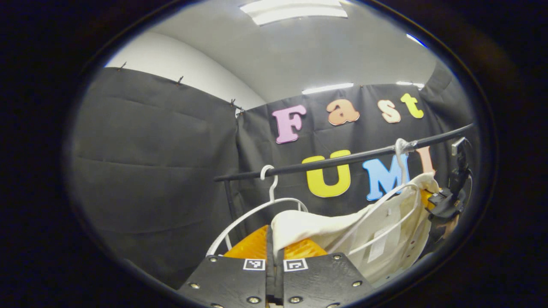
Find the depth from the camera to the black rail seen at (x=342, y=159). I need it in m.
0.237 metres
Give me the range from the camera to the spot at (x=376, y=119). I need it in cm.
77.8 centimetres
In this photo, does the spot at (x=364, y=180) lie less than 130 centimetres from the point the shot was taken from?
Yep
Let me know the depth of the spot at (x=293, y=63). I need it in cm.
213.7 centimetres
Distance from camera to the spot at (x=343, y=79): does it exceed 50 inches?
Yep
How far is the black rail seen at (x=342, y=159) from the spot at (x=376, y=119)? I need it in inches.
35.5 inches
